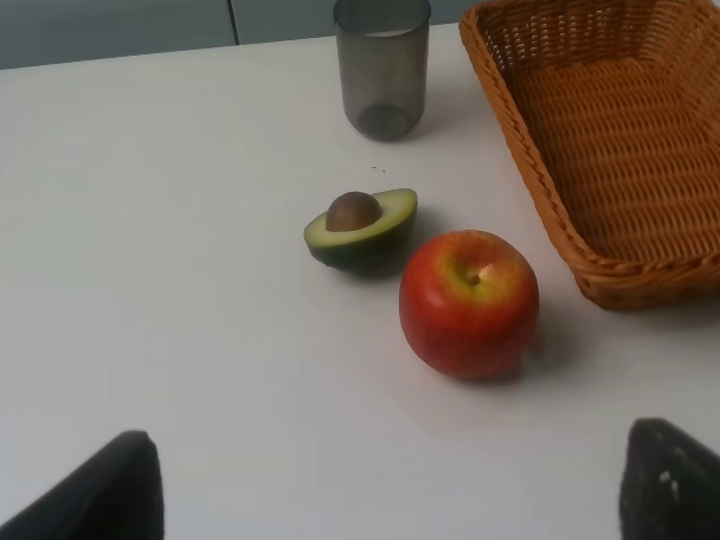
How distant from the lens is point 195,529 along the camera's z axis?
0.381 m

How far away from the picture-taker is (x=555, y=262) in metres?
0.492

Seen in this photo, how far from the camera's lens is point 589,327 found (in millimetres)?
456

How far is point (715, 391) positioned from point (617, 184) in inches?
6.32

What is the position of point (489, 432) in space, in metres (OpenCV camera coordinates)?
(0.074, 0.093, 0.411)

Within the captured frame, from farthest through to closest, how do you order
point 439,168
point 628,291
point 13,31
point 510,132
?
point 13,31, point 439,168, point 510,132, point 628,291

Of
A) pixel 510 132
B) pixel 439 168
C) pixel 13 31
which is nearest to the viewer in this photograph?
pixel 510 132

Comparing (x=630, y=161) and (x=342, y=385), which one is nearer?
(x=342, y=385)

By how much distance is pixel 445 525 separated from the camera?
0.377 m

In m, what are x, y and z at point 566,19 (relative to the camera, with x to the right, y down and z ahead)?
(0.166, -0.201, 0.581)

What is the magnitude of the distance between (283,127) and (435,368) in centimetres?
27.0

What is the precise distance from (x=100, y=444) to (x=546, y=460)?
252 mm

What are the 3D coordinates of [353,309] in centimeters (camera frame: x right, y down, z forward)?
(-0.4, 2.6, 47.2)

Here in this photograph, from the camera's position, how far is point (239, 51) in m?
0.663

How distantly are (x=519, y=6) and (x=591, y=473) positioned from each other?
1.197ft

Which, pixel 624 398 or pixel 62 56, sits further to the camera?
pixel 62 56

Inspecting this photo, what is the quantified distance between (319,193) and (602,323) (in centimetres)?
22.4

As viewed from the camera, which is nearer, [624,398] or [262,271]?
[624,398]

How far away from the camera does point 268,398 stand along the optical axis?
43.0 cm

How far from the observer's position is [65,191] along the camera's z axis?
0.548 metres

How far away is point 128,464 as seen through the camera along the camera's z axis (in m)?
0.108

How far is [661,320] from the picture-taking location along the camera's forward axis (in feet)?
1.500

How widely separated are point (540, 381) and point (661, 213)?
15.6 cm
